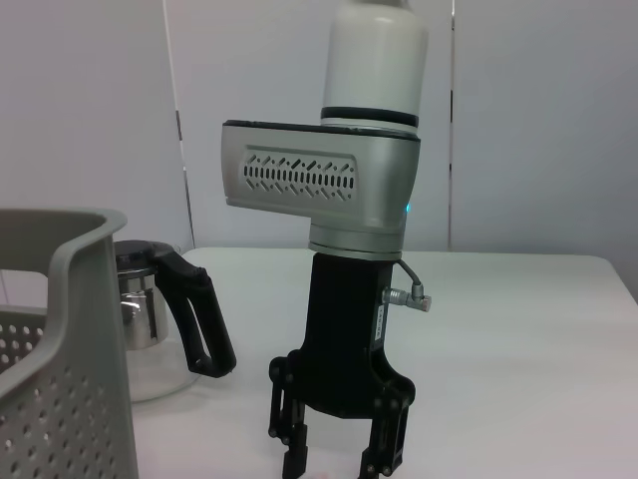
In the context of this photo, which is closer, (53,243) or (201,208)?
(53,243)

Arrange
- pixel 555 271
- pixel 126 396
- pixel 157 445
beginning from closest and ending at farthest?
pixel 126 396 → pixel 157 445 → pixel 555 271

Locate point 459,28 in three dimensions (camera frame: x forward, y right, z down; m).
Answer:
(0.752, 0.181, -0.265)

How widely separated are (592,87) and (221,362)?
0.560 meters

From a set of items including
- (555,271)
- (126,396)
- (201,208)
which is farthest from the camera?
(201,208)

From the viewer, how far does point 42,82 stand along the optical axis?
0.611m

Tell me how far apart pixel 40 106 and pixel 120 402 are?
41.2cm

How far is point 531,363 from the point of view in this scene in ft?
1.705

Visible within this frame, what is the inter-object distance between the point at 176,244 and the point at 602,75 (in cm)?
59.6

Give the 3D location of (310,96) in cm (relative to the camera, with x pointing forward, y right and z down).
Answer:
(81.4, -0.2, -19.7)

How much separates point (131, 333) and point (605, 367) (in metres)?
0.390

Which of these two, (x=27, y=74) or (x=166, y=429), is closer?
(x=166, y=429)

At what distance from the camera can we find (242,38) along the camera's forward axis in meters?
0.808

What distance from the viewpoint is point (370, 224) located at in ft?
0.922

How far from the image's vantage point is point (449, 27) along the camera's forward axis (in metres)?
0.754

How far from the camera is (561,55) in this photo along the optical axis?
735mm

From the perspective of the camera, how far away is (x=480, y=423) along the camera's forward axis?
1.449 feet

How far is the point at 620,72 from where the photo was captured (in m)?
0.727

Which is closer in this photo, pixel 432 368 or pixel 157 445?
pixel 157 445

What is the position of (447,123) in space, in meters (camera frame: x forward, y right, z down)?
(0.788, 0.175, -0.156)

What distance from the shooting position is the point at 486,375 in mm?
504

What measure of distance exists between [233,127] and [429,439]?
0.859ft

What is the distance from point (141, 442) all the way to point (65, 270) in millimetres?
238
